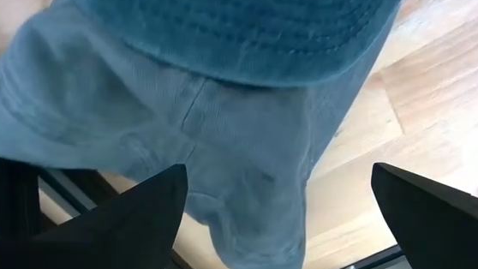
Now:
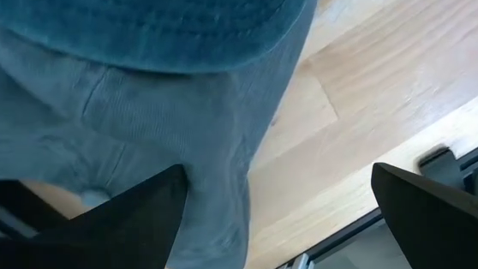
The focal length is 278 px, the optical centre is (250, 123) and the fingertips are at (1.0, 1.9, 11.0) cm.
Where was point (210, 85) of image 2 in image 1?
[291, 98]
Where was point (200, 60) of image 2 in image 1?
[288, 75]
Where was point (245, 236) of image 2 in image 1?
[304, 245]
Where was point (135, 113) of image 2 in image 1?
[227, 123]
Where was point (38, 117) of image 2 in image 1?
[128, 117]
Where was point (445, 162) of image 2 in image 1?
out of view
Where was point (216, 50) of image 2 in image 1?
[305, 65]
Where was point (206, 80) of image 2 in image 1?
[288, 93]
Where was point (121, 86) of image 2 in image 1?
[216, 96]
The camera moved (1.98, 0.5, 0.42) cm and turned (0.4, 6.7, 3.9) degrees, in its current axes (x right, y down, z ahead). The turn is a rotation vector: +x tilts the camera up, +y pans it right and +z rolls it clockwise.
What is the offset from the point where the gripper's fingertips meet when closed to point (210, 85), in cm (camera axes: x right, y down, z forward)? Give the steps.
In image 1: (291, 98)
Lens distortion: small
Corrected for the turn = (291, 98) rotated by (-0.4, -6.7, -3.9) degrees = (257, 99)
Disparity in x = 257 - 210 = 47 px
Pixels from centre = 257 - 250 = 7 px
Depth = (focal length · move right - pixels from centre · move ahead) / disparity = (278 · 1.98 - 7 · 0.42) / 47 = (550.44 - 2.94) / 47 = 547.5 / 47 = 11.6 cm
Right of the camera = (x - centre x) · depth / focal length = (210 - 250) · 11.6 / 278 = -1.7 cm
Down from the camera = (y - centre y) · depth / focal length = (85 - 123) · 11.6 / 278 = -1.6 cm
Offset = (right, down, depth) - fingertips = (-1.7, -1.6, 11.6) - (1.0, 1.9, 11.0) = (-2.7, -3.5, 0.6) cm
Between the fingers? no
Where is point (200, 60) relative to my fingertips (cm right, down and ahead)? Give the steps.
In image 1: (288, 75)
Lens distortion: small
Corrected for the turn = (288, 75) rotated by (-0.4, -6.7, -3.9) degrees = (252, 76)
Disparity in x = 252 - 200 = 52 px
Pixels from centre = 252 - 250 = 2 px
Depth = (focal length · move right - pixels from centre · move ahead) / disparity = (278 · 1.98 - 2 · 0.42) / 52 = (550.44 - 0.84) / 52 = 549.6 / 52 = 10.6 cm
Right of the camera = (x - centre x) · depth / focal length = (200 - 250) · 10.6 / 278 = -1.9 cm
Down from the camera = (y - centre y) · depth / focal length = (60 - 123) · 10.6 / 278 = -2.4 cm
Offset = (right, down, depth) - fingertips = (-1.9, -2.4, 10.6) - (1.0, 1.9, 11.0) = (-2.9, -4.3, -0.4) cm
Between the fingers? no
